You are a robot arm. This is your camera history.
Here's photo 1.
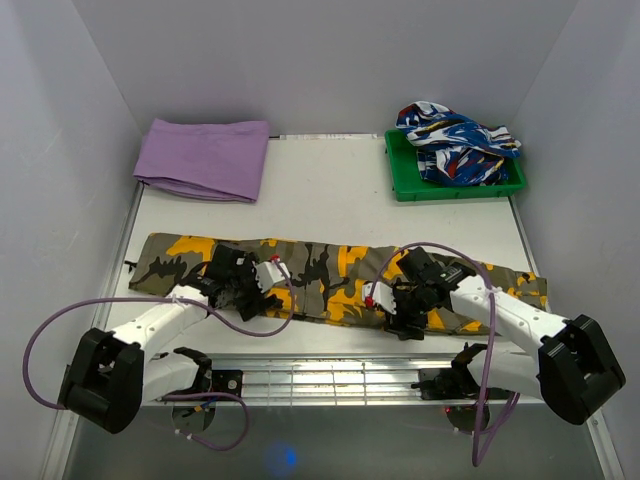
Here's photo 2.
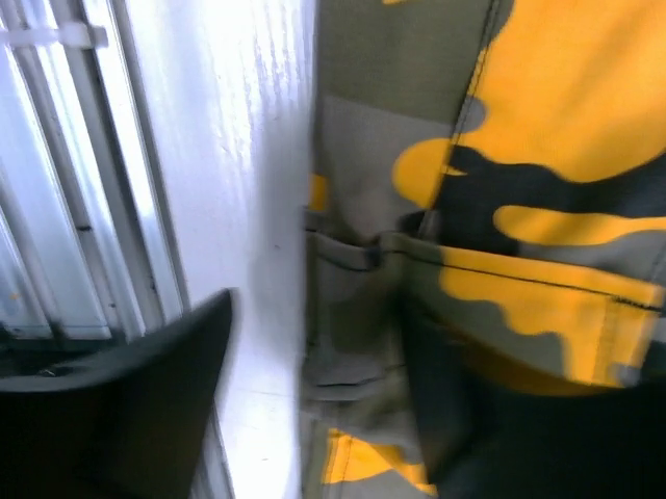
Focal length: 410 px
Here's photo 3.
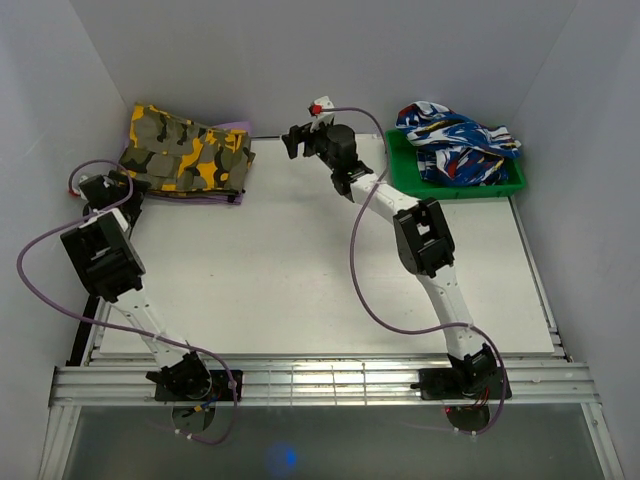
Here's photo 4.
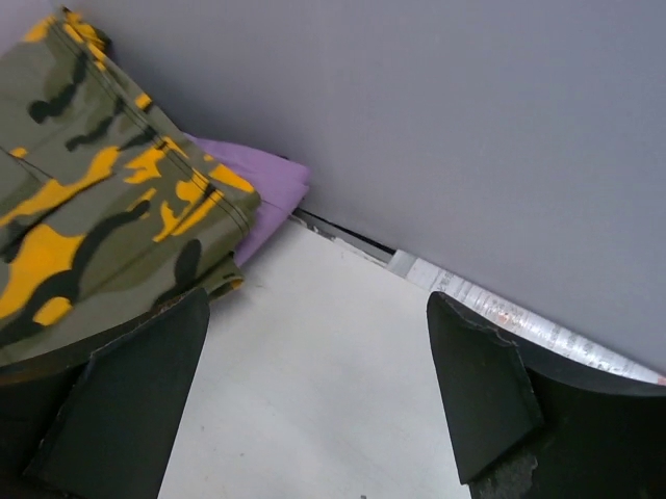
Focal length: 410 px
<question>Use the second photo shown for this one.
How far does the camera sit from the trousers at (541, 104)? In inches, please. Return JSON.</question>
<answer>{"value_in": 4.7}</answer>
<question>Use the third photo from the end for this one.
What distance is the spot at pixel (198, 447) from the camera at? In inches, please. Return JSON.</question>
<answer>{"value_in": 4.4}</answer>
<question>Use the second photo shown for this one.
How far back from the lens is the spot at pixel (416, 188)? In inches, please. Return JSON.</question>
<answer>{"value_in": 5.3}</answer>
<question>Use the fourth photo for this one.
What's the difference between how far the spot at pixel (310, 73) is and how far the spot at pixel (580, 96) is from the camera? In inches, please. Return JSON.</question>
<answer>{"value_in": 4.0}</answer>
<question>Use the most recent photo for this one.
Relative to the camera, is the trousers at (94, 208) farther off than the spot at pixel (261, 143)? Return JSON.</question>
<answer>{"value": false}</answer>
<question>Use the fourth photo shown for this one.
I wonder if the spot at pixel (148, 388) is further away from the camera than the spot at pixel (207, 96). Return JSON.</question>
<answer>{"value": false}</answer>
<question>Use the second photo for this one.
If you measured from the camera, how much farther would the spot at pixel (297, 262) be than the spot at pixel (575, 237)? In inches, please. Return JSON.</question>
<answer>{"value_in": 1.2}</answer>
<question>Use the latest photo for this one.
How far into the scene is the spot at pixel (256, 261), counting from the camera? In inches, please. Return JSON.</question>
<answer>{"value_in": 15.7}</answer>
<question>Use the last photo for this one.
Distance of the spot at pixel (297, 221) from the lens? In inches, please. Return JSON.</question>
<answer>{"value_in": 17.5}</answer>
